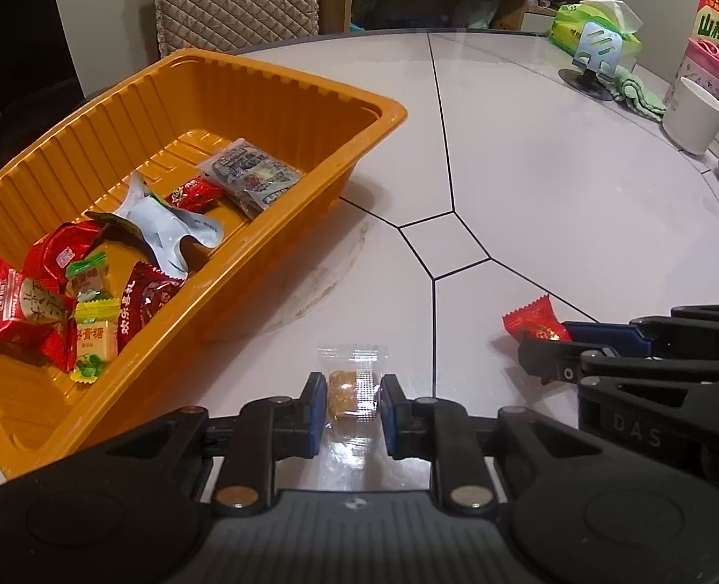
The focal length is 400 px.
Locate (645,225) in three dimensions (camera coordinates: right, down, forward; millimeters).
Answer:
(255, -57, 285)

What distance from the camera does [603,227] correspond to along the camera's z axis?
0.908 ft

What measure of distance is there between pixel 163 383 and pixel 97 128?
0.200 metres

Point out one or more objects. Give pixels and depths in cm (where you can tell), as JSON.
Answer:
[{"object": "red candy", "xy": [534, 321], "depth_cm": 18.9}, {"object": "clear-wrapped brown candy", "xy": [349, 393]}, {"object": "white cup", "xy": [694, 114]}, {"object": "orange tray", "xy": [311, 85], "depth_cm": 23.6}]

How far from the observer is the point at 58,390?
0.561 ft

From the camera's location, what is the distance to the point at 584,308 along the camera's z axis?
230 millimetres

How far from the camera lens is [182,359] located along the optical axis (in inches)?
7.42

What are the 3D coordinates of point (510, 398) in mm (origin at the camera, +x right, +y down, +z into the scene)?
(80, 56, 196)

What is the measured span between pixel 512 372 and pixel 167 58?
345 mm

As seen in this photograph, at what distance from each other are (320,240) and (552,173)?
215mm

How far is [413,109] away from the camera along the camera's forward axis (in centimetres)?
34.9

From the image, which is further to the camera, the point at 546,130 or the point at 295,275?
the point at 546,130

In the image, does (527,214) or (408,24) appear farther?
(408,24)

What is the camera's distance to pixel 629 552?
0.039m

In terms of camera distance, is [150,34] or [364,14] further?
[364,14]

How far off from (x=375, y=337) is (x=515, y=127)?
0.894ft

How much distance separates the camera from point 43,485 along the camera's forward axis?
50mm

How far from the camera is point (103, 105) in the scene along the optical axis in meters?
0.230
